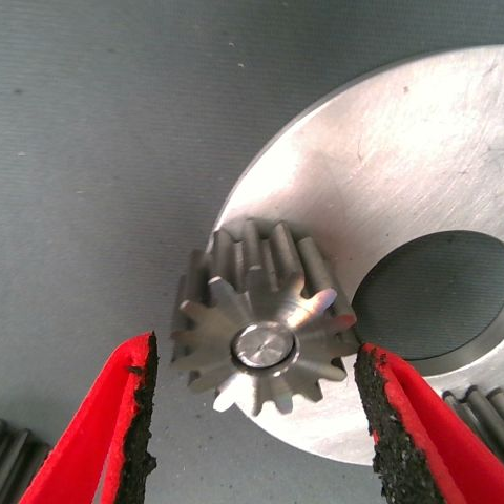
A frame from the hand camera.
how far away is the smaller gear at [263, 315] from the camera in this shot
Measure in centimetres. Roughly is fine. 9 centimetres.
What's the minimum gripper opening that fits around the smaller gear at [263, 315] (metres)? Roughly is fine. 0.04 metres.
